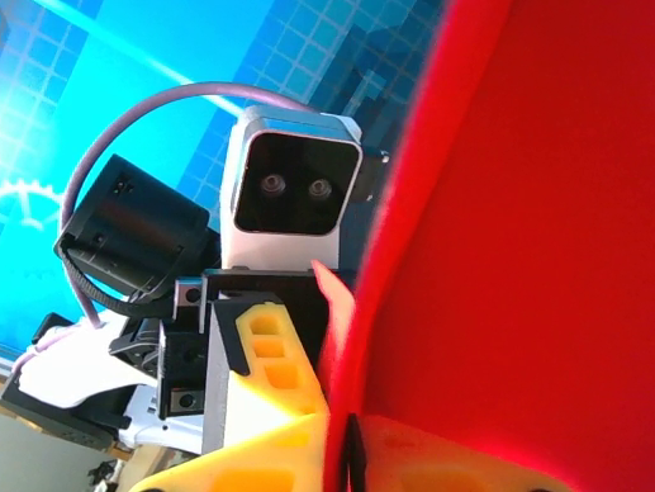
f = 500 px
[request] Let me know the depth of the surface at (394,69). (Unit: mm) Digits only.
[reply] 754
[request] From the camera's point of view, is the surface at (112,85) more than 510 mm away? Reply YES or NO.
[reply] YES
[request] Need the closer of the surface at (155,230) and the surface at (298,194) to the camera.
[reply] surface at (298,194)
[request] What's the z-distance of the surface at (323,220) from the camera? (Unit: mm) Digits only.
[reply] 197
[request] What's the depth of the surface at (241,31) in this frame? (Unit: mm) Digits only.
[reply] 699
[request] How far is the surface at (260,36) from me, looking through this camera? (Unit: mm) Digits only.
[reply] 715
